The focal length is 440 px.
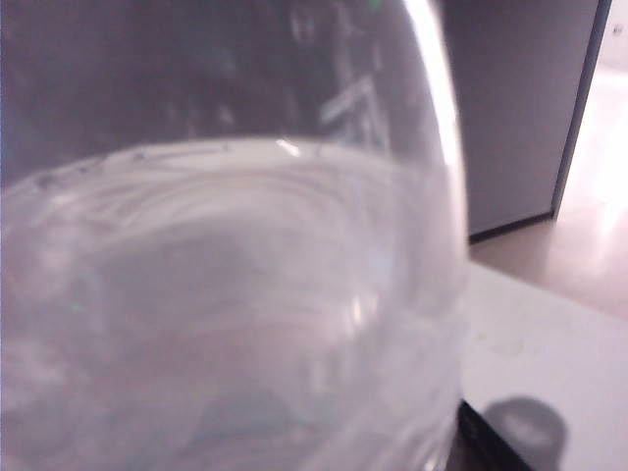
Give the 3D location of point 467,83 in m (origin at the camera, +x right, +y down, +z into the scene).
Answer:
(0.507, -0.515, 1.535)

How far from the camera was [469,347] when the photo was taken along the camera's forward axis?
0.273 metres

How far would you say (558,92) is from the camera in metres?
1.785

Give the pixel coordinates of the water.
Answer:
(227, 314)

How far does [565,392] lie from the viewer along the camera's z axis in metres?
0.241

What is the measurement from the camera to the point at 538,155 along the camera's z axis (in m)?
1.880

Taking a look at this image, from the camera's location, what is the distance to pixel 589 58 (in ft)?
5.829

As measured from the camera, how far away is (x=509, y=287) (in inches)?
13.02

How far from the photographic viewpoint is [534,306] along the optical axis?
12.17 inches

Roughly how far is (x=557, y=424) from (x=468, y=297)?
109 millimetres

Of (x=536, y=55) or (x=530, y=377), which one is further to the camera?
(x=536, y=55)

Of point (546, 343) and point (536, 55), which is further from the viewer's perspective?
point (536, 55)

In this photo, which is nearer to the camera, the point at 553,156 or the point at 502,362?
the point at 502,362

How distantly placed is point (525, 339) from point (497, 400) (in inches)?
2.36

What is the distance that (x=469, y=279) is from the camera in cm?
34.1

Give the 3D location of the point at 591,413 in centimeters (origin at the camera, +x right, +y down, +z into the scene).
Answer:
(13.8, 9.1, 22.8)

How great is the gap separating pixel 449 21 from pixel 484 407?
142.3 centimetres

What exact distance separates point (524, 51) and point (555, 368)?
5.403 feet
